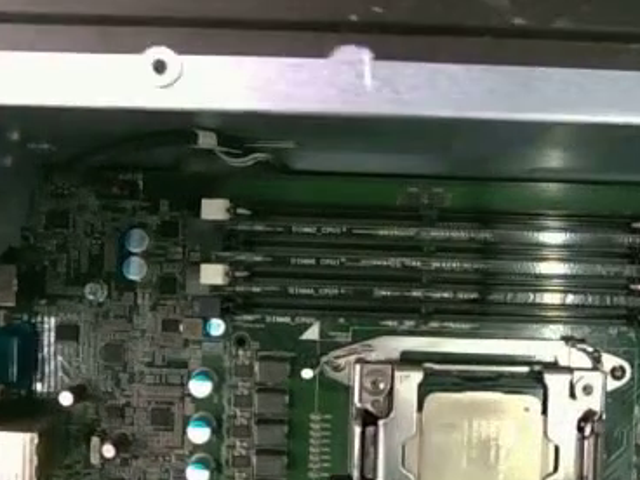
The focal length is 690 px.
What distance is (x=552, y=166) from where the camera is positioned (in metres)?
0.212

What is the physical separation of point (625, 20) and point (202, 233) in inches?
6.33

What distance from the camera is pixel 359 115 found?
8.4 cm

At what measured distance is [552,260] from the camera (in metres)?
0.233

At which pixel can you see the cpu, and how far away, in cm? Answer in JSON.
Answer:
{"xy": [480, 451], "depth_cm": 22.5}

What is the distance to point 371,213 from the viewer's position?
0.231 meters

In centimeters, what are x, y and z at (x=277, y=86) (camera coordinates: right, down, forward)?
(-0.5, -1.8, 8.3)

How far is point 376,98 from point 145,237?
0.153 m

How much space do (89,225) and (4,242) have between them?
0.181 ft

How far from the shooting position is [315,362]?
9.08 inches

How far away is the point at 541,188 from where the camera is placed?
0.229 m

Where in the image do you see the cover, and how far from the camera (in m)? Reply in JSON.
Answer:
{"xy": [374, 432], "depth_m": 0.226}

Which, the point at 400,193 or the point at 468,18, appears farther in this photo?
the point at 400,193

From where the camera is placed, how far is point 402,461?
225 millimetres

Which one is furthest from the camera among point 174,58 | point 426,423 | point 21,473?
point 426,423

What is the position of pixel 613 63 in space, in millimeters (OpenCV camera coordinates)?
(35, -21, 84)

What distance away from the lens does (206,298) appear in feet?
0.693

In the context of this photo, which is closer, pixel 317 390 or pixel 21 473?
pixel 21 473

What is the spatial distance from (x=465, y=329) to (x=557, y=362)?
3.2cm
